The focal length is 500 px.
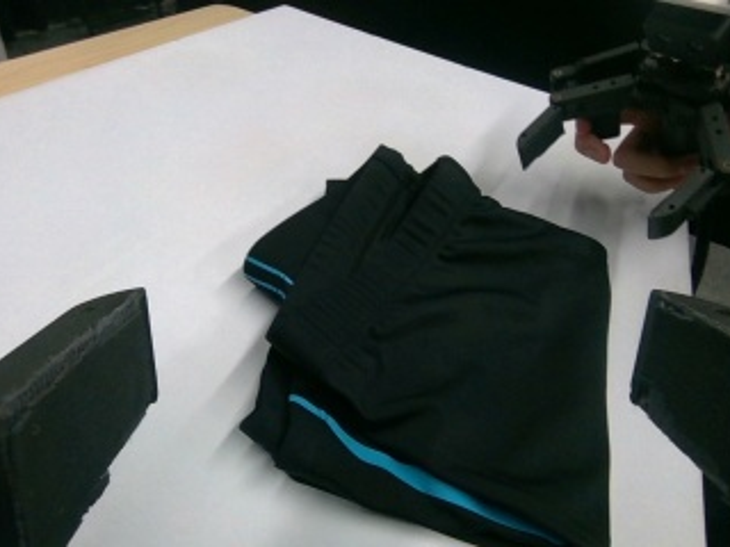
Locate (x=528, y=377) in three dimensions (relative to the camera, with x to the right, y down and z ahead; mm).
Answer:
(79, 51, 243)

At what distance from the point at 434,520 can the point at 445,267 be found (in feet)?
0.439

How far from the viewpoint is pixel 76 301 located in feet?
0.792

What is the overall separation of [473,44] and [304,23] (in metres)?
0.378

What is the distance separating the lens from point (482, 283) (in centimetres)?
27.8

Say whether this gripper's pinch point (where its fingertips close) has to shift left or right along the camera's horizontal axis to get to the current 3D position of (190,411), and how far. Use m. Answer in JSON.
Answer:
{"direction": "left", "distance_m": 0.082}

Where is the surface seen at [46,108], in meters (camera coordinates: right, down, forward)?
(-0.239, -0.124, 0.362)

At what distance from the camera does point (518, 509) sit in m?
0.190

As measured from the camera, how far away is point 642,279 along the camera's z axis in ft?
1.112

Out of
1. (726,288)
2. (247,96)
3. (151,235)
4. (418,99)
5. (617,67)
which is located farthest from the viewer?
(726,288)

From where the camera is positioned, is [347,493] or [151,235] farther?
[151,235]

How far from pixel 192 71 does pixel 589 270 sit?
1.226ft

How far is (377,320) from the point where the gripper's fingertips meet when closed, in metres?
0.125

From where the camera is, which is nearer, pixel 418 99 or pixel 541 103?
pixel 418 99

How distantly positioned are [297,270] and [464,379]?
0.097 m

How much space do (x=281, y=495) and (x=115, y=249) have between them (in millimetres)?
167

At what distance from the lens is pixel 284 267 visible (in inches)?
9.85

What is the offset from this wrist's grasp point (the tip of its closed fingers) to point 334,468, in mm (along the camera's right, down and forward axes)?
(-18, 69, 81)

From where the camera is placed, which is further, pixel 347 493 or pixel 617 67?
pixel 617 67

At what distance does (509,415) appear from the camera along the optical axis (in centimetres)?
22.3

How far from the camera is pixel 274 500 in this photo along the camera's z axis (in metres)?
0.192

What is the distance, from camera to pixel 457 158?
414 millimetres

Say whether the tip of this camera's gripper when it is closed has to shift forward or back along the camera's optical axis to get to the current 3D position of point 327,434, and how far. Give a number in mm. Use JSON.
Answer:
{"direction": "forward", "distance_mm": 86}

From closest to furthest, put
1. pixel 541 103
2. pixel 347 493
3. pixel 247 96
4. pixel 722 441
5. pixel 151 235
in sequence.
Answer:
1. pixel 722 441
2. pixel 347 493
3. pixel 151 235
4. pixel 247 96
5. pixel 541 103

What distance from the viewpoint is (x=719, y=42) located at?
270 mm

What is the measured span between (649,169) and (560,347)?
0.526 ft

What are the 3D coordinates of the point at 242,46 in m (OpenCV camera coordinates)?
(-0.126, -0.234, 0.504)
